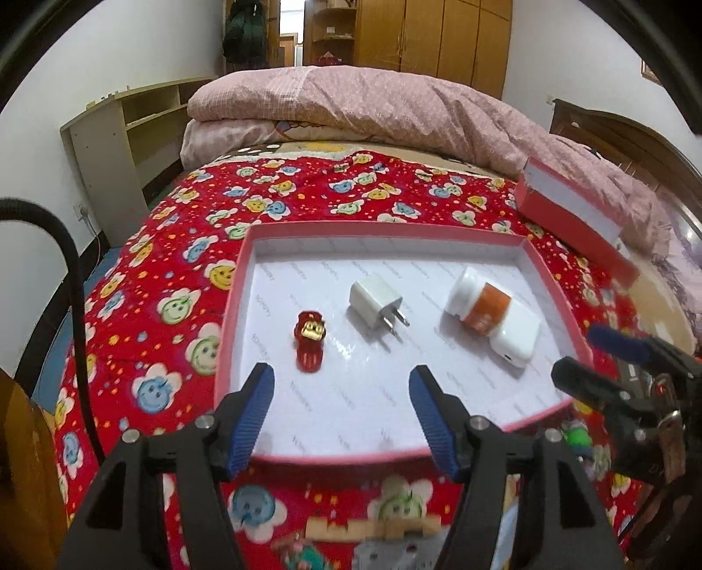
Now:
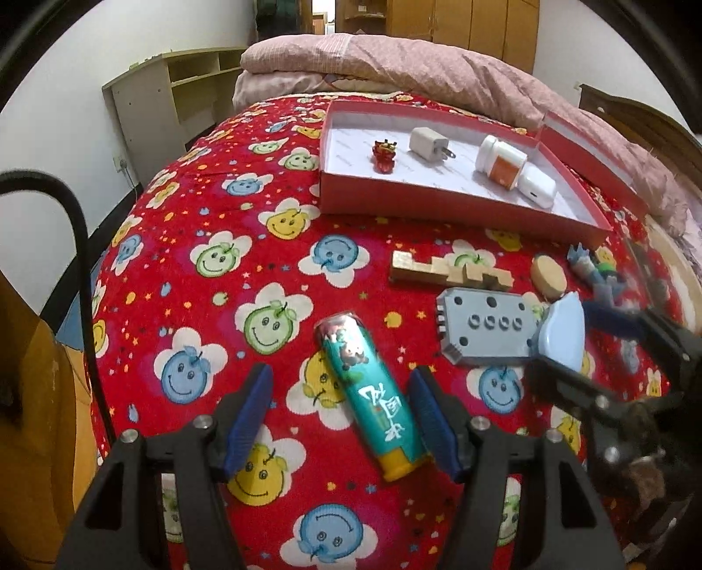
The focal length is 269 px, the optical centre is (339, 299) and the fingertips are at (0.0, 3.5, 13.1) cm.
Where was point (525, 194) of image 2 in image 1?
[498, 354]
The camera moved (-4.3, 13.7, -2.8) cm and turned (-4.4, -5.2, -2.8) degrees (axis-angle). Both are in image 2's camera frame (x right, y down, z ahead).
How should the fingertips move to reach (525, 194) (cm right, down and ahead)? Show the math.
In image 1: (498, 354)
Lens distortion: too large to triangulate
Depth ≈ 20.0 cm
Right of the camera ≈ 18.0 cm
Down from the camera ≈ -10.2 cm
From the fingertips = (right, down, depth) − fingertips = (18.0, -10.2, 20.0) − (0.0, 3.5, 13.1) = (18.0, -13.7, 6.9) cm
Between the fingers? no
